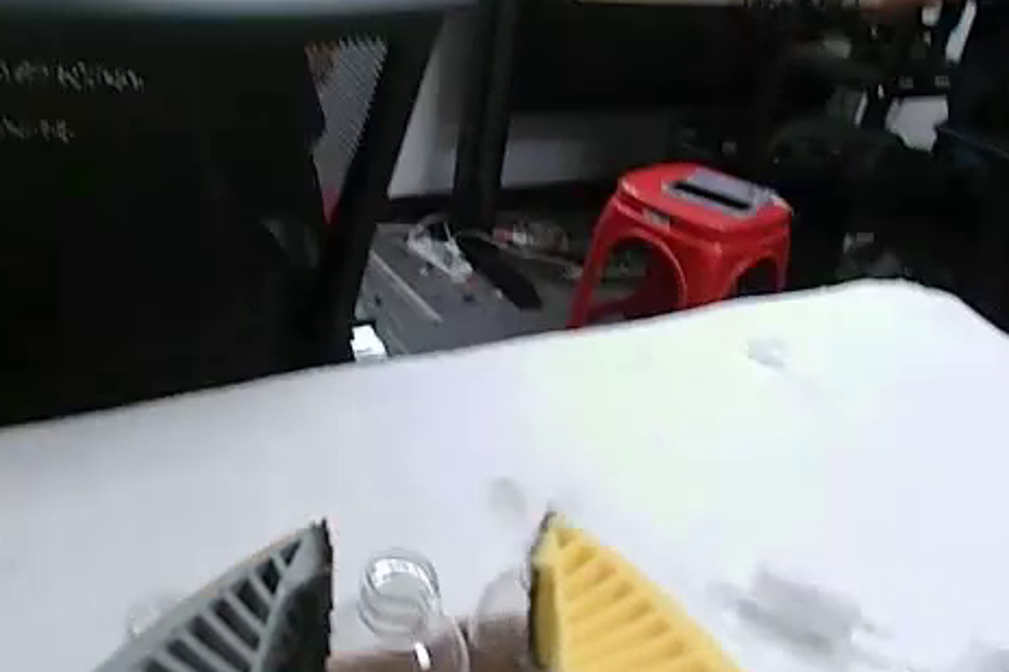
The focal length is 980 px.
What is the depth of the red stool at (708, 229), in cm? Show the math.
True size ≈ 33.3 cm
Edge pixels: (589, 253), (790, 213)
Size in the image = √((790 - 589)² + (253 - 213)²) = 205 px
Distance = focal length × true size / size in the image = 980 × 33.3 / 205 = 159.2 cm
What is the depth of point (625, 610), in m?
0.110
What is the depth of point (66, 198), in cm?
54.3
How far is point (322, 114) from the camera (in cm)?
59.1
